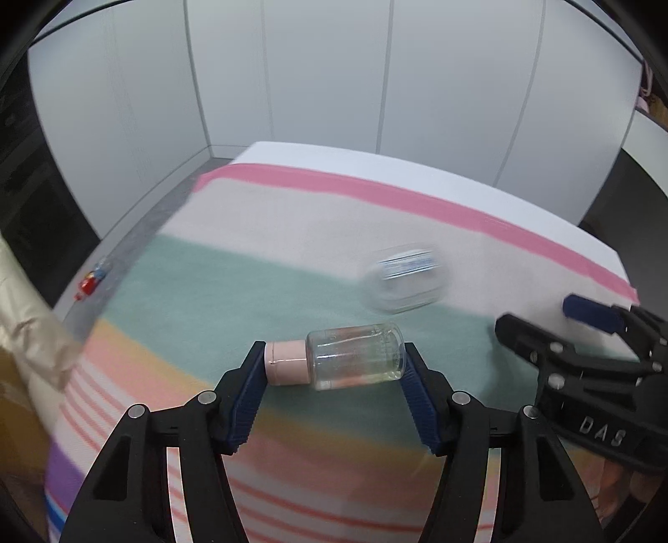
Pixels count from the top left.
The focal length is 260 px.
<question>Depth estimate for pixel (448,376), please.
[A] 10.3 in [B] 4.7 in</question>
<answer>[B] 4.7 in</answer>
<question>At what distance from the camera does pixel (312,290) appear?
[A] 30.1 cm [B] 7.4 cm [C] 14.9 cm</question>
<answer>[C] 14.9 cm</answer>
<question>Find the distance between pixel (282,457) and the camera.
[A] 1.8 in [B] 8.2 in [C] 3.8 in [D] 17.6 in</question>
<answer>[C] 3.8 in</answer>
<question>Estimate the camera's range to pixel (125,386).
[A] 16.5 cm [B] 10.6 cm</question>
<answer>[B] 10.6 cm</answer>
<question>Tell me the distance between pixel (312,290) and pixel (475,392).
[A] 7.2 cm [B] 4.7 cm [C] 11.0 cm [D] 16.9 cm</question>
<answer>[C] 11.0 cm</answer>
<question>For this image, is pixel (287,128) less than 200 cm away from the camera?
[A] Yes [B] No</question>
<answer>[A] Yes</answer>
